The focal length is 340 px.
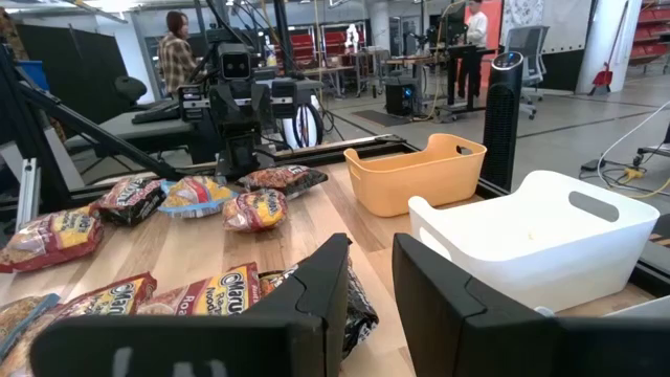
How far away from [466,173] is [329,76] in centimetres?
480.1

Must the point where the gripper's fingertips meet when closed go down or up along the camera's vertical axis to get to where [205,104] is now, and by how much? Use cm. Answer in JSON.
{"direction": "up", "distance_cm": 16.3}

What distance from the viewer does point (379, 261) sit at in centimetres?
41.1

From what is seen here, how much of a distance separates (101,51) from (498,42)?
4710mm

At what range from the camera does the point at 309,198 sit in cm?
61.8

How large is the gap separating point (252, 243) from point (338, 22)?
495.4 centimetres

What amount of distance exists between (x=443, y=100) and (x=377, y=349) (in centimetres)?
469.0

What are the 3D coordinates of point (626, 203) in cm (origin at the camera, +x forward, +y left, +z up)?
(32.1, -27.6, -1.3)

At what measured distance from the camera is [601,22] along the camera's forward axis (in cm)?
423.9

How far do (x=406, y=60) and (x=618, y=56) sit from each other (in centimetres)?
276.3

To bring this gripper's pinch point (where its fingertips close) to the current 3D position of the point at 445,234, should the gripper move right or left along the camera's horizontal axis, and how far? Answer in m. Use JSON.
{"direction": "right", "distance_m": 0.081}

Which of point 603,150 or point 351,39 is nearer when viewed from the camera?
point 603,150

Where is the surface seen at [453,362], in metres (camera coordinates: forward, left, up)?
(0.064, -0.022, -0.033)

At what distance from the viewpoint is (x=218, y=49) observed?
542mm

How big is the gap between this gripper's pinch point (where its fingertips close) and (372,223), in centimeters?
39.8

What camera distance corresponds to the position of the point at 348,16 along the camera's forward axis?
478.7cm

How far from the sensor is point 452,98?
4.399 m

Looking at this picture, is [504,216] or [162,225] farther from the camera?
[162,225]

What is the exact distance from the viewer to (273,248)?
46.8 cm

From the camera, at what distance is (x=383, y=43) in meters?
4.896

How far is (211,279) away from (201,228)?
232 millimetres

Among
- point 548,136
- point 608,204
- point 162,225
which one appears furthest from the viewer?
point 548,136

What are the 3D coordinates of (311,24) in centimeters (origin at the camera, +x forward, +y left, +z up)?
(472.6, 39.3, 233.4)

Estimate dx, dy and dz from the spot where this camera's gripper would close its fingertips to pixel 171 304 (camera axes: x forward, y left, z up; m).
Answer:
(0.214, 0.173, -0.091)

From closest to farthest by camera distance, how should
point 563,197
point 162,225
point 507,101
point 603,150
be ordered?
point 563,197 < point 162,225 < point 507,101 < point 603,150

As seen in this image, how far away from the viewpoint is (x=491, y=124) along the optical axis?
5.147 feet
